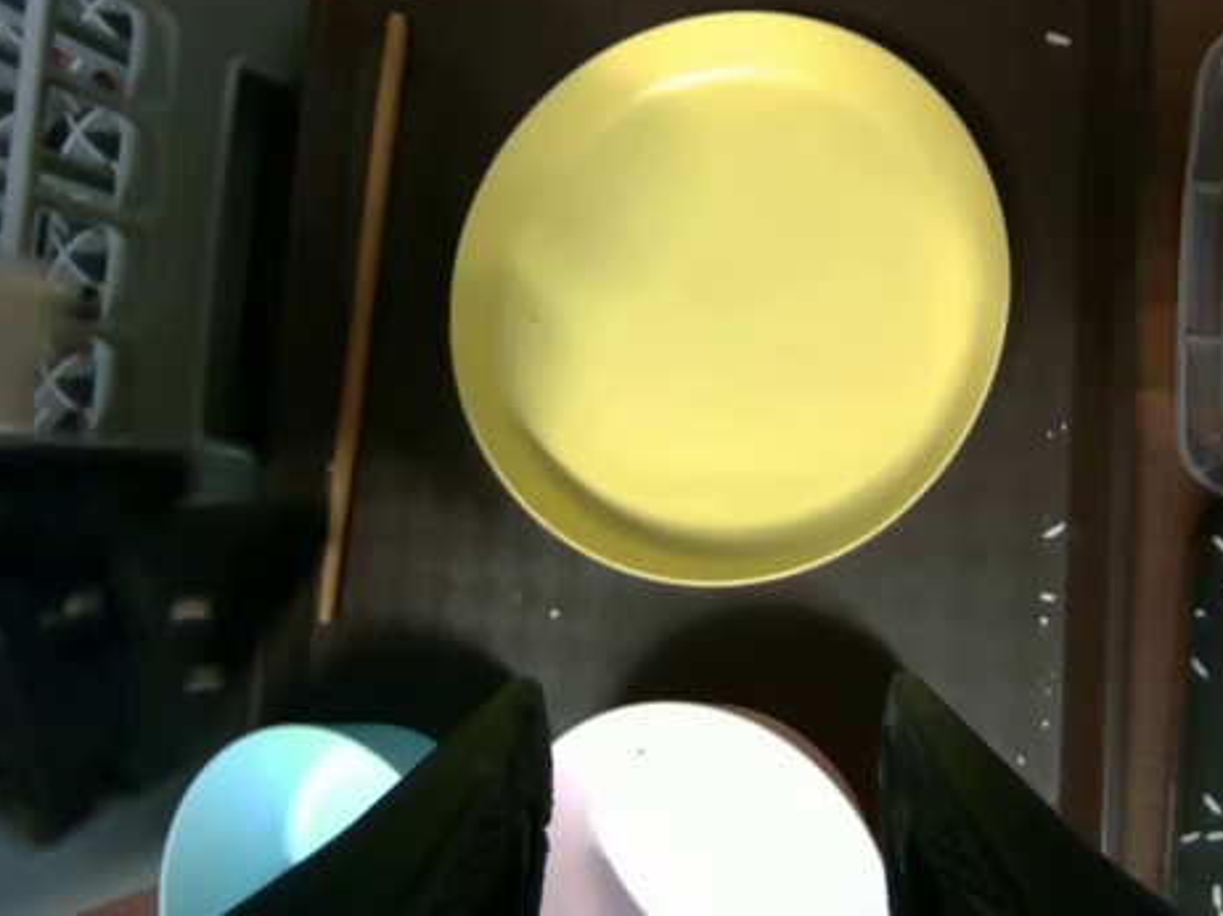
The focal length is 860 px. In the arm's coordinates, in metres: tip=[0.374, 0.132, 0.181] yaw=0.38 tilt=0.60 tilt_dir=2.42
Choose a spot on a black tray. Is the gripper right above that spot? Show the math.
Black tray: at (792, 647)
Spot straight below the gripper: (879, 603)
Offset right in the picture ≈ -0.028 m
Offset up in the picture ≈ -0.014 m
Picture right, in the arm's axes = (cos(yaw), sin(yaw)) = (cos(0.38), sin(0.38)) = (0.929, 0.371)
Picture up, in the arm's axes = (-sin(yaw), cos(yaw)) = (-0.371, 0.929)
Move = offset right × picture right + offset up × picture up = -0.028 × (0.929, 0.371) + (-0.014) × (-0.371, 0.929) = (-0.021, -0.023) m
New position = tip + move = (0.374, 0.132) + (-0.021, -0.023) = (0.353, 0.109) m
Distance to move = √((-0.021)² + (-0.023)²) = 0.031 m
Lined up (within 0.02 m)? 0.031 ≥ 0.02, so no
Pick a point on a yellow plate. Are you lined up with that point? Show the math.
Yellow plate: at (731, 271)
Spot straight below the gripper: (879, 603)
Offset right in the picture ≈ -0.048 m
Offset up in the picture ≈ 0.110 m
Picture right, in the arm's axes = (cos(yaw), sin(yaw)) = (cos(0.38), sin(0.38)) = (0.929, 0.371)
Picture up, in the arm's axes = (-sin(yaw), cos(yaw)) = (-0.371, 0.929)
Move = offset right × picture right + offset up × picture up = -0.048 × (0.929, 0.371) + 0.110 × (-0.371, 0.929) = (-0.085, 0.084) m
New position = tip + move = (0.374, 0.132) + (-0.085, 0.084) = (0.289, 0.216) m
Distance to move = √((-0.085)² + 0.084²) = 0.120 m
Lined up (within 0.02 m)? 0.120 ≥ 0.02, so no
